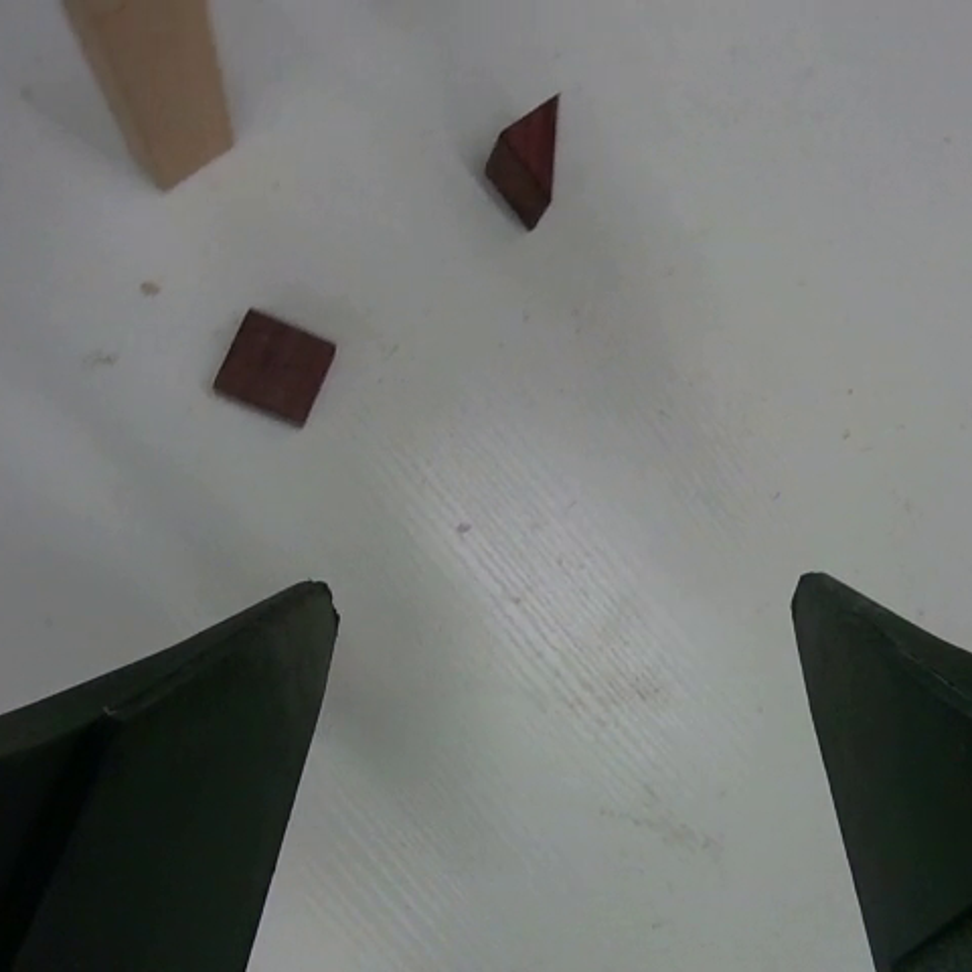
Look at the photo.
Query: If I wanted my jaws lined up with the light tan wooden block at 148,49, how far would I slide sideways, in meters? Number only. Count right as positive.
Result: -0.106
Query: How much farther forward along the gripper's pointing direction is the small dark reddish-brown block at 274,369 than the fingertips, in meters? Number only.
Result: 0.115
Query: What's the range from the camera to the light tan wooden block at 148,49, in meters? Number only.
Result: 0.200
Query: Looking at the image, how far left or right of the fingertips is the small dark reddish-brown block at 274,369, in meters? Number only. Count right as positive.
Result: -0.096
